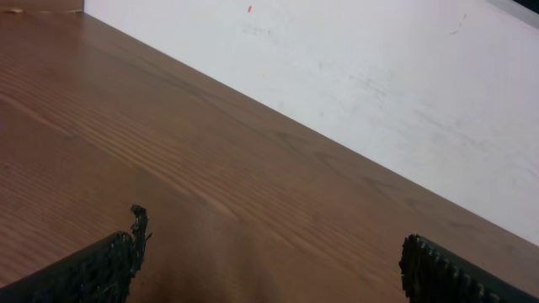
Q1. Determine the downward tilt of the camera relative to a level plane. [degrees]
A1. 30

